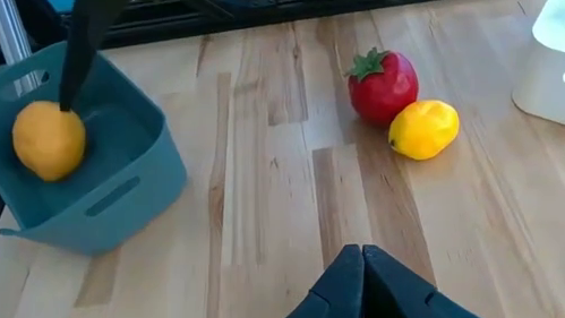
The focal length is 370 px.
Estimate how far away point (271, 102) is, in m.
0.41
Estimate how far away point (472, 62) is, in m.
0.42
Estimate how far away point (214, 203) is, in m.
0.35
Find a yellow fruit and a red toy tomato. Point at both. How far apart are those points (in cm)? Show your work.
Yellow fruit: pixel (49, 132), depth ≈ 34.6 cm
Red toy tomato: pixel (382, 79), depth ≈ 33.1 cm
Offset across the image ≈ 31.8 cm
Depth offset = 34.6 - 33.1 = 1.5 cm
Distance = √(offset across the image² + depth offset²) = √(31.8² + 1.5²) = 31.8 cm
